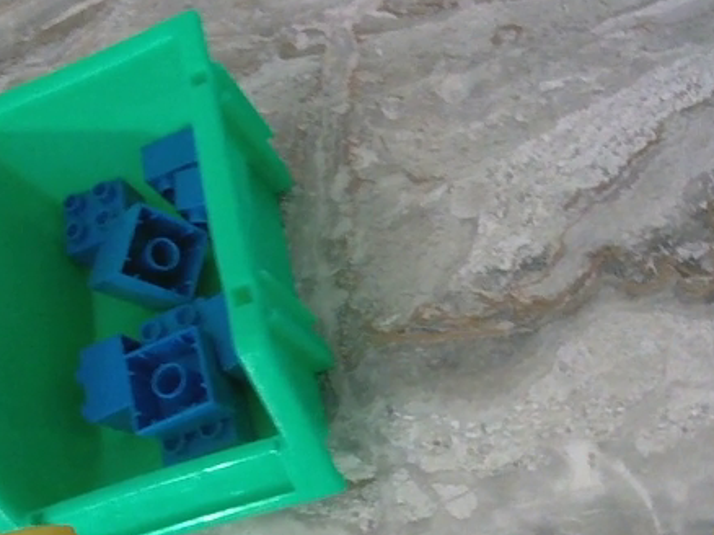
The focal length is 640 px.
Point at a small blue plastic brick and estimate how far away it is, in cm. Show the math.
Location: (149, 261)
Edges: (104, 242), (200, 273)
Size in the image = sqrt((200 - 104)^2 + (273 - 242)^2) = 101 px
True size ≈ 4.1 cm
Depth = focal length * true size / size in the image = 640 * 4.1 / 101 = 26.0 cm
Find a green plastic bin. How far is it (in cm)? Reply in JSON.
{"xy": [15, 315], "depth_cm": 25.6}
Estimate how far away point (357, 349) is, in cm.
26.3
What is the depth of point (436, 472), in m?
0.239
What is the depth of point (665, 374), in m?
0.229
